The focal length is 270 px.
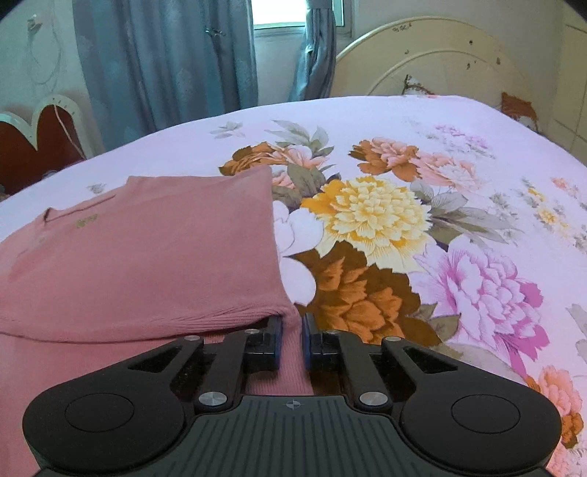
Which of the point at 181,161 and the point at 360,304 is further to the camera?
the point at 181,161

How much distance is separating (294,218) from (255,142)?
0.588 feet

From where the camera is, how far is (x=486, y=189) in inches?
10.04

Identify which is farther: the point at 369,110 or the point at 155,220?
the point at 369,110

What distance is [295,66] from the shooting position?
1.113 metres

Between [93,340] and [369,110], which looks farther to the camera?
[369,110]

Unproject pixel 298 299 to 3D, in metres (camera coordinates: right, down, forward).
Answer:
(0.003, 0.030, 0.179)

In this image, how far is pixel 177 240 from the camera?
8.59 inches

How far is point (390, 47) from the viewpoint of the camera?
3.346ft

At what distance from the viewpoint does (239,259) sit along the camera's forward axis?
0.198 meters

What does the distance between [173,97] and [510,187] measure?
51.90 inches

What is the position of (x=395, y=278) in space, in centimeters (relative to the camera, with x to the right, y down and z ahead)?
(7.2, 1.7, 18.3)

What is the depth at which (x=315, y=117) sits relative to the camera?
0.414m

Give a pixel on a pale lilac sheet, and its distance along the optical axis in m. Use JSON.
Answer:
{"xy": [477, 154], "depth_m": 0.317}

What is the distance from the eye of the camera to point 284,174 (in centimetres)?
29.7

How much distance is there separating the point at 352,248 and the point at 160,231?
169 mm

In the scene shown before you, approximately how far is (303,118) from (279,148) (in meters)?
0.110

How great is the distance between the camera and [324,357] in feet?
0.312

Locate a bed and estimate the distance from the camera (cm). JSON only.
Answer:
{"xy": [403, 121], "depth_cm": 39.9}
